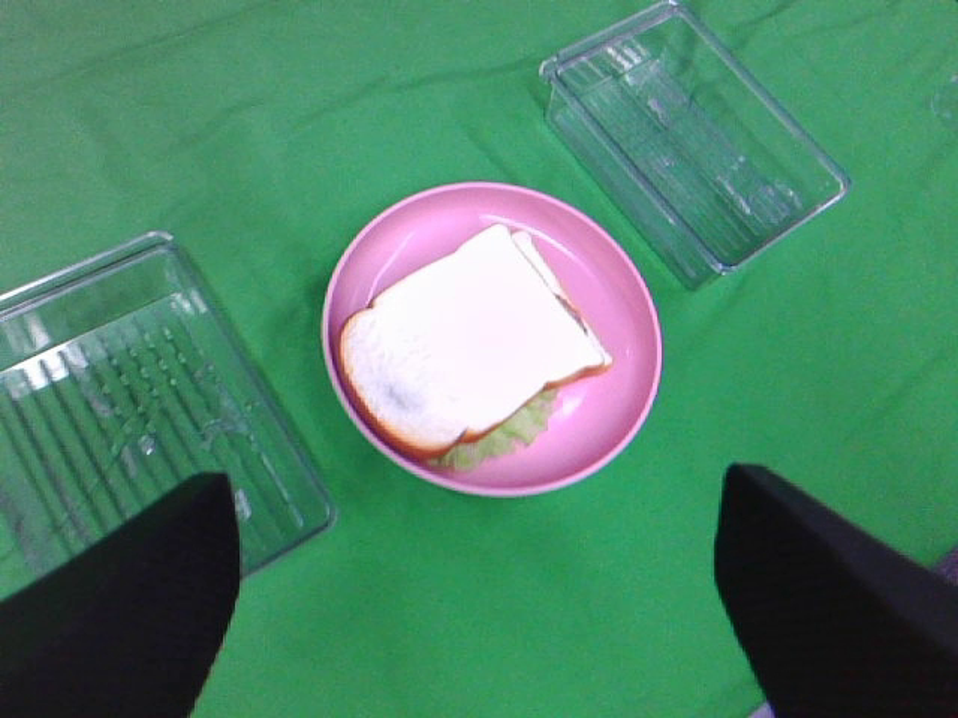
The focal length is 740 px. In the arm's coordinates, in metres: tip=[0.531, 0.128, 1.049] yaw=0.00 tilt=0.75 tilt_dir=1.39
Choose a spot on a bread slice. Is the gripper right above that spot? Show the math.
Bread slice: at (481, 329)
Spot straight below the gripper: (368, 588)
Gap right in the picture: about 0.054 m
Gap up in the picture: about 0.141 m
Picture right, in the arm's axes = (cos(yaw), sin(yaw)) = (cos(0.00), sin(0.00)) = (1.000, 0.000)
Picture up, in the arm's axes = (-sin(yaw), cos(yaw)) = (0.000, 1.000)
Move = gap right * picture right + gap up * picture up = 0.054 * (1.000, 0.000) + 0.141 * (0.000, 1.000) = (0.054, 0.141) m
New position = tip + move = (0.531, 0.128) + (0.054, 0.141) = (0.585, 0.269) m
Distance to move = sqrt(0.054^2 + 0.141^2) = 0.151 m
Lined up (within 0.02 m)? 0.151 >= 0.02, so no
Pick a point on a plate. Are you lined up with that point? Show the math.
Plate: at (600, 412)
Spot straight below the gripper: (368, 588)
Gap right in the picture: about 0.140 m
Gap up in the picture: about 0.107 m
Picture right, in the arm's axes = (cos(yaw), sin(yaw)) = (cos(0.00), sin(0.00)) = (1.000, 0.000)
Picture up, in the arm's axes = (-sin(yaw), cos(yaw)) = (0.000, 1.000)
Move = gap right * picture right + gap up * picture up = 0.140 * (1.000, 0.000) + 0.107 * (0.000, 1.000) = (0.140, 0.107) m
New position = tip + move = (0.531, 0.128) + (0.140, 0.107) = (0.671, 0.235) m
Distance to move = sqrt(0.140^2 + 0.107^2) = 0.176 m
Lined up (within 0.02 m)? 0.176 >= 0.02, so no
